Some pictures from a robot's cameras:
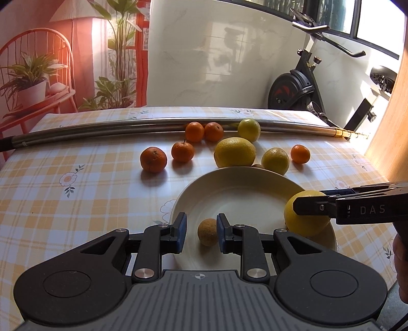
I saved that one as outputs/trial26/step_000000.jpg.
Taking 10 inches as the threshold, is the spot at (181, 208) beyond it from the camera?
no
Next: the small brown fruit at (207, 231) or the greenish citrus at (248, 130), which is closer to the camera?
small brown fruit
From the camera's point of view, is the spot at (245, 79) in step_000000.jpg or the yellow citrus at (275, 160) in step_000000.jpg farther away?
spot at (245, 79) in step_000000.jpg
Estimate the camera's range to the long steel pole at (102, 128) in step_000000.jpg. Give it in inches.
12.7
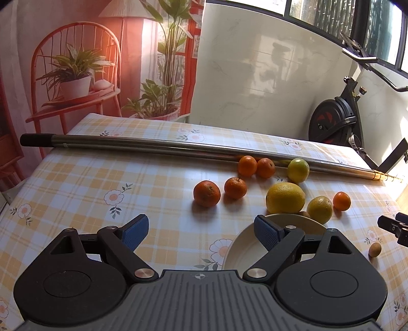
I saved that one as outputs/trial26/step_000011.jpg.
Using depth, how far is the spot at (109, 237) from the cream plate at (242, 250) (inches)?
6.9
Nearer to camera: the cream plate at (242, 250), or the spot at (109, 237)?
spot at (109, 237)
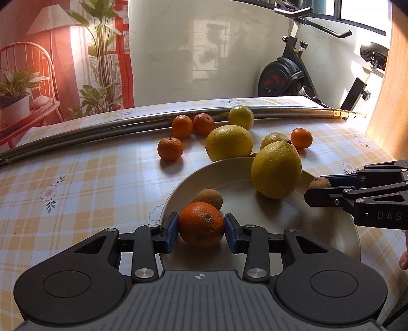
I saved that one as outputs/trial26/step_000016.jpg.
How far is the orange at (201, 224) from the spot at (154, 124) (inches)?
9.3
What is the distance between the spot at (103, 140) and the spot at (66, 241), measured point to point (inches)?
8.0
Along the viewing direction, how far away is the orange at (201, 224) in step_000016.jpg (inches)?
5.3
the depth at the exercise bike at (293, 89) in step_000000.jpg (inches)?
44.7
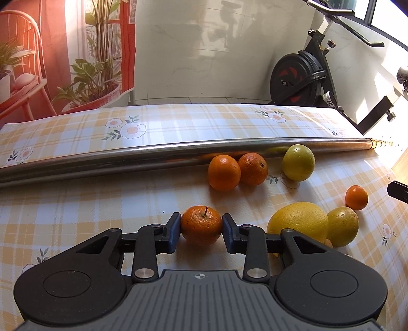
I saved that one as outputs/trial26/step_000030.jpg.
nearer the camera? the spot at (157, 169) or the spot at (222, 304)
spot at (222, 304)
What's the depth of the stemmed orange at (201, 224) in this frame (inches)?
5.3
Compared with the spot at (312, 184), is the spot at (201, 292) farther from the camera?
no
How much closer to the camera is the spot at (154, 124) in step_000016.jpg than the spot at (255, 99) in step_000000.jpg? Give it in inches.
48.6
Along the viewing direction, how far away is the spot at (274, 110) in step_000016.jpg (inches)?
14.8
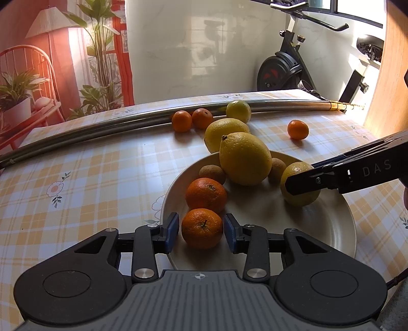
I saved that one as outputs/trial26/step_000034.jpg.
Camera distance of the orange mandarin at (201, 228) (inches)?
5.7
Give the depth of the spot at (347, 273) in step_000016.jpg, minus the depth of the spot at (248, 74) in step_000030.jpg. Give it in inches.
-49.7
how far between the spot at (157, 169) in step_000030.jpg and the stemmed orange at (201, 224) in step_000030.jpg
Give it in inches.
3.8
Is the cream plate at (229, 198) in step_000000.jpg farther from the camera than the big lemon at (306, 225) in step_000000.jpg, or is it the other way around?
cream plate
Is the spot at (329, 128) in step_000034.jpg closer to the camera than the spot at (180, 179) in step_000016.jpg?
no
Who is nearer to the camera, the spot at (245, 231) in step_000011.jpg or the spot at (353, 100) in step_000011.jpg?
spot at (245, 231) in step_000011.jpg
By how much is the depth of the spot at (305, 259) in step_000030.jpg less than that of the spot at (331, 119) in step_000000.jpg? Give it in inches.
41.8
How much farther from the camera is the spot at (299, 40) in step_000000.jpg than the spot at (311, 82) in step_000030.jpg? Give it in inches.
11.7
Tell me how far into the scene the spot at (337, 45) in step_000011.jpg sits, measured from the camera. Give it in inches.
38.3
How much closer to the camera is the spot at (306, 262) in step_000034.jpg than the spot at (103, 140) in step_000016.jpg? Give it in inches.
9.7
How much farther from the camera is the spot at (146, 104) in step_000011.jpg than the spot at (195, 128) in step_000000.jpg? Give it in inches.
24.3
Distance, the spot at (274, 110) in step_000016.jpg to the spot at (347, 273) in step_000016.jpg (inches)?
15.2
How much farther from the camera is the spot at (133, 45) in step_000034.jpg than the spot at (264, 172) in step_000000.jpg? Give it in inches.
30.4
